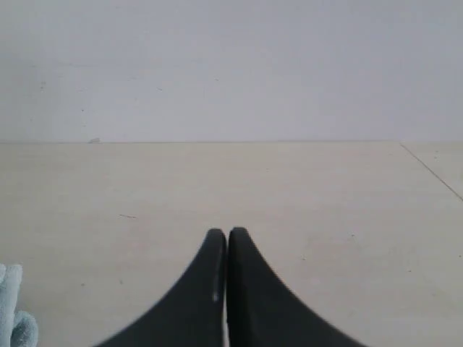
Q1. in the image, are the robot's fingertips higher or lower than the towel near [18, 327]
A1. Higher.

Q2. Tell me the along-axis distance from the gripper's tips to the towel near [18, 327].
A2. Roughly 15.2 cm.

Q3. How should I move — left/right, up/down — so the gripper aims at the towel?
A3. 19.0 cm to the left; 18.6 cm down.

